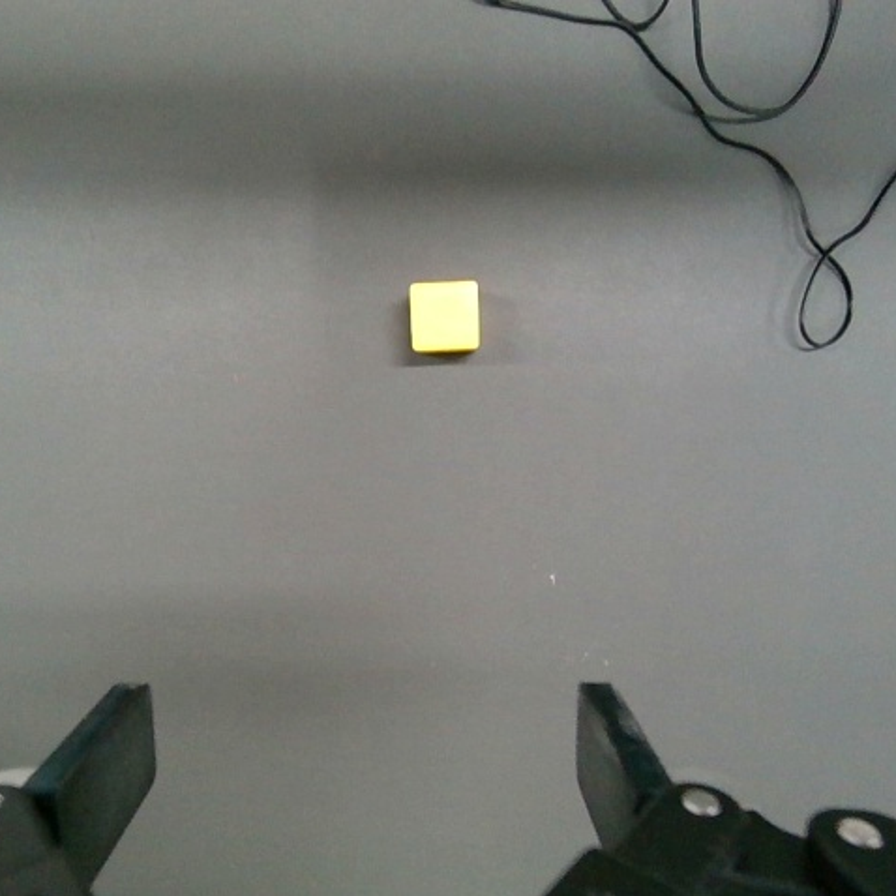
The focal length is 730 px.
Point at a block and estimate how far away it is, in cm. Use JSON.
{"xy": [445, 313], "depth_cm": 53.4}
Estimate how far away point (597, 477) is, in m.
0.591
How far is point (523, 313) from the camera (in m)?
0.583
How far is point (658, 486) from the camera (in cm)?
58.8
